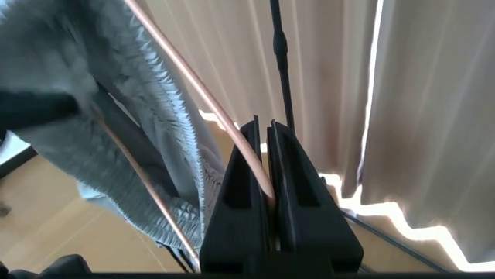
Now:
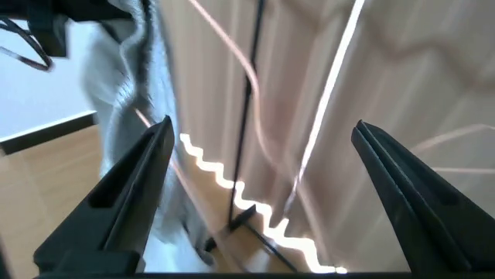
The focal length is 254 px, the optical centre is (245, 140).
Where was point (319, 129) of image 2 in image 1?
[376, 83]
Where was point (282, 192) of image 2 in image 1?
[350, 160]
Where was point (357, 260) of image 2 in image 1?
[459, 214]
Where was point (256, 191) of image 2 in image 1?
[321, 162]
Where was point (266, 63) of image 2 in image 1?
[294, 27]
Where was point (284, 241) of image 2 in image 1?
[363, 209]
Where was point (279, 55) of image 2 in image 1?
[307, 12]
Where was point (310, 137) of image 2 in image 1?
[368, 95]
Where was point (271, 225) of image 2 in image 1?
[344, 196]
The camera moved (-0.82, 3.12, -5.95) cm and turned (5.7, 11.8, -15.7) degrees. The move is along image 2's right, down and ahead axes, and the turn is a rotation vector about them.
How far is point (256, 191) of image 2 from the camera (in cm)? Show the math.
In image 1: (321, 162)
Lens distortion: small
Corrected for the turn = (321, 162) rotated by (-5.7, -11.8, 15.7) degrees = (256, 199)
Parallax in y = 199 - 191 = 8 px, too small to triangulate
Depth ≈ 121.7 cm
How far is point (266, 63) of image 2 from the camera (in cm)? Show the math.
In image 1: (294, 27)
Lens distortion: small
Corrected for the turn = (294, 27) rotated by (-5.7, -11.8, 15.7) degrees = (264, 68)
Parallax in y = 68 - 63 = 5 px, too small to triangulate
Depth ≈ 84.0 cm
